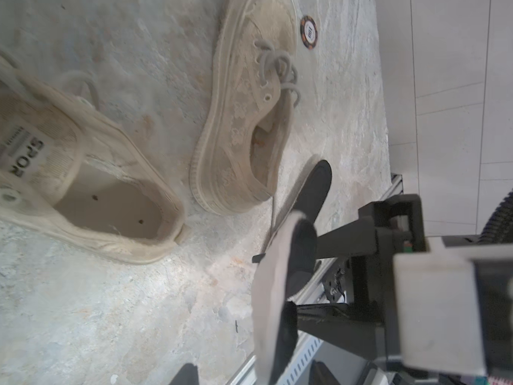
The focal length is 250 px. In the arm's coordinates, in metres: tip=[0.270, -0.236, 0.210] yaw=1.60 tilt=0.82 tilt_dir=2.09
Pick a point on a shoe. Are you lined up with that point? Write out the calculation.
Shoe: pixel (255, 95)
Going straight down, the gripper lands at: (114, 267)
Error right in the image: about 0.111 m
Error up in the image: about 0.150 m
Image right, in the arm's axes = (cos(yaw), sin(yaw)) = (cos(1.60), sin(1.60)) = (-0.029, 1.000)
Image up, in the arm's axes = (-sin(yaw), cos(yaw)) = (-1.000, -0.029)
Move = error right * image right + error up * image up = 0.111 * (-0.029, 1.000) + 0.150 * (-1.000, -0.029) = (-0.153, 0.107) m
New position = tip + move = (0.270, -0.236) + (-0.153, 0.107) = (0.117, -0.129) m
Length of the move = sqrt((-0.153)^2 + 0.107^2) = 0.187 m
Lined up (within 0.02 m)? 0.187 >= 0.02, so no
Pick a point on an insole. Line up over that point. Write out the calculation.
Insole: pixel (104, 204)
Going straight down, the gripper lands at: (114, 267)
Error right in the image: about -0.010 m
Error up in the image: about 0.055 m
Image right, in the arm's axes = (cos(yaw), sin(yaw)) = (cos(1.60), sin(1.60)) = (-0.029, 1.000)
Image up, in the arm's axes = (-sin(yaw), cos(yaw)) = (-1.000, -0.029)
Move = error right * image right + error up * image up = -0.010 * (-0.029, 1.000) + 0.055 * (-1.000, -0.029) = (-0.055, -0.012) m
New position = tip + move = (0.270, -0.236) + (-0.055, -0.012) = (0.215, -0.248) m
Length of the move = sqrt((-0.055)^2 + (-0.012)^2) = 0.056 m
Lined up already (within 0.02 m)? 0.056 >= 0.02, so no
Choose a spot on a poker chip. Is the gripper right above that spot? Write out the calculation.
Poker chip: pixel (310, 34)
Going straight down, the gripper lands at: (114, 267)
Error right in the image: about 0.285 m
Error up in the image: about 0.292 m
Image right, in the arm's axes = (cos(yaw), sin(yaw)) = (cos(1.60), sin(1.60)) = (-0.029, 1.000)
Image up, in the arm's axes = (-sin(yaw), cos(yaw)) = (-1.000, -0.029)
Move = error right * image right + error up * image up = 0.285 * (-0.029, 1.000) + 0.292 * (-1.000, -0.029) = (-0.300, 0.277) m
New position = tip + move = (0.270, -0.236) + (-0.300, 0.277) = (-0.030, 0.041) m
Length of the move = sqrt((-0.300)^2 + 0.277^2) = 0.408 m
Lined up (within 0.02 m)? 0.408 >= 0.02, so no
